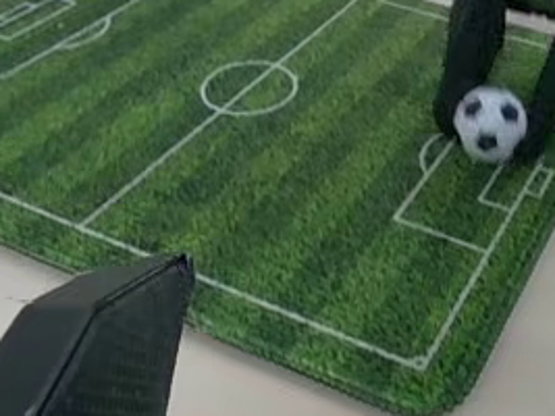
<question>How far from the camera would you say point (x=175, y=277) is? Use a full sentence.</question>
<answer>From where the picture was taken, point (x=175, y=277) is about 10 cm away.</answer>
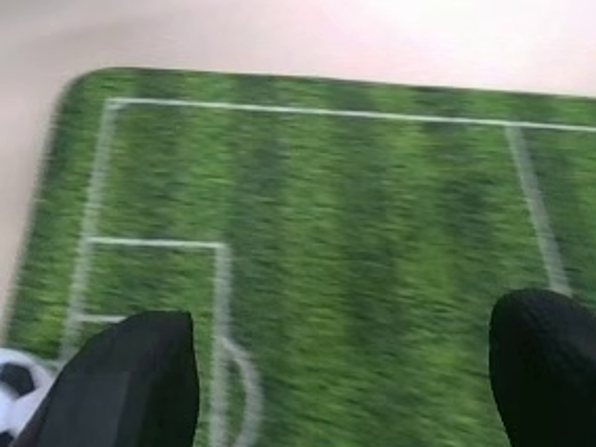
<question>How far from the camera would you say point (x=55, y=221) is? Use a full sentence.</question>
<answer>From where the picture was taken, point (x=55, y=221) is about 18 cm away.</answer>
